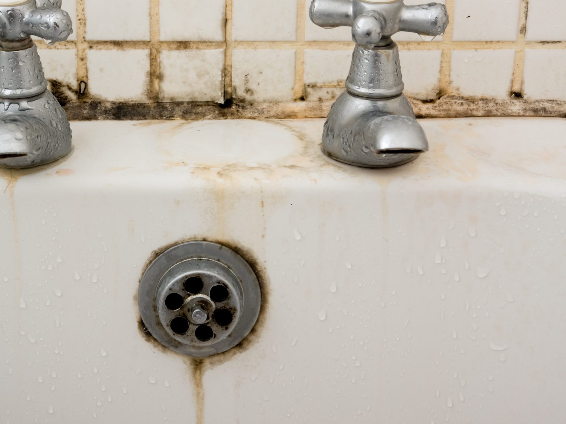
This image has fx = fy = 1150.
Operator: Would you mind estimating how wide the metal drain cover at (x=200, y=297) is? Answer in m.
Robot: 0.066
Operator: depth of the cross-shaped tap handle at (x=379, y=15)
Answer in m.
Robot: 0.579
Operator: the depth at the white square tile at (x=487, y=8)? Answer in m.
Robot: 0.687
Operator: What's the camera depth reading for the metal drain cover at (x=200, y=297)? Answer in m.
Robot: 0.616
